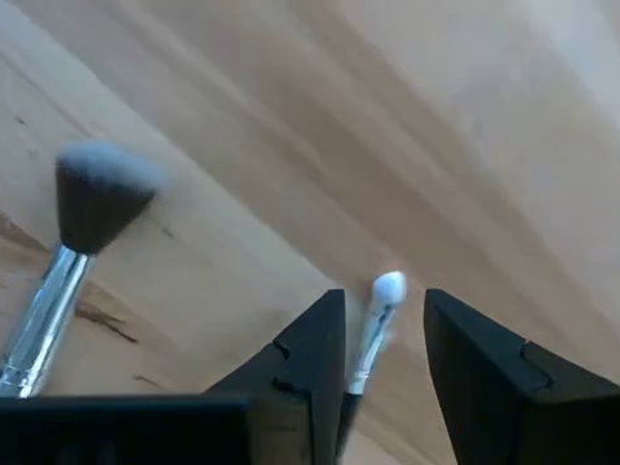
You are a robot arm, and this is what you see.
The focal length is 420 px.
[request] A person facing toward the camera: which side of the larger dark-bristled brush at (93, 194) is the thin white-tipped brush at (385, 291) on for them, right or left?
[reply] Left
[request] Turn the image upside down: which of the larger dark-bristled brush at (93, 194) or the thin white-tipped brush at (385, 291) would now appear lower?
[reply] The larger dark-bristled brush
[request] A tight bounding box around the larger dark-bristled brush at (93, 194) must grow to also include the thin white-tipped brush at (385, 291). Which side edge has to be pushed outward, the left or right one?
[reply] Right
